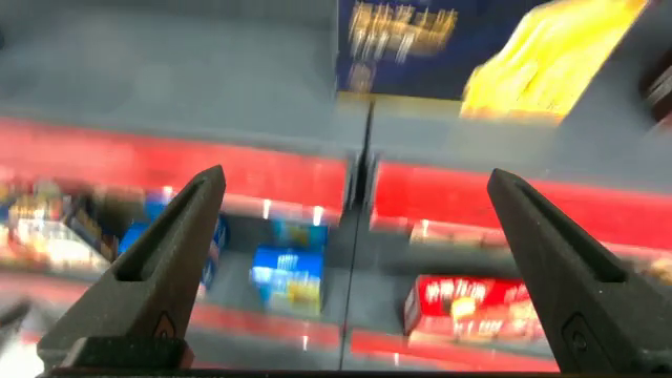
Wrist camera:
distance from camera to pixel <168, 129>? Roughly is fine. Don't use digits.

twenty-four centimetres

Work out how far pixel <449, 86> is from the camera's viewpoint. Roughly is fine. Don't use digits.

twenty-three centimetres

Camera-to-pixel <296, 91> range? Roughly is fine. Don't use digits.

twenty-six centimetres

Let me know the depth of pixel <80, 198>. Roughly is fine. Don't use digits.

fifty-three centimetres

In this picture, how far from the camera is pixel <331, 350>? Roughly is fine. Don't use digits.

sixty-three centimetres

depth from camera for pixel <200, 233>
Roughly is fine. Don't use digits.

ten centimetres

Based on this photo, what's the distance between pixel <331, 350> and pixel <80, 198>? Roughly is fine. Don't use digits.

forty-nine centimetres

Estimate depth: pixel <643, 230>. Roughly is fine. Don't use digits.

twenty-one centimetres

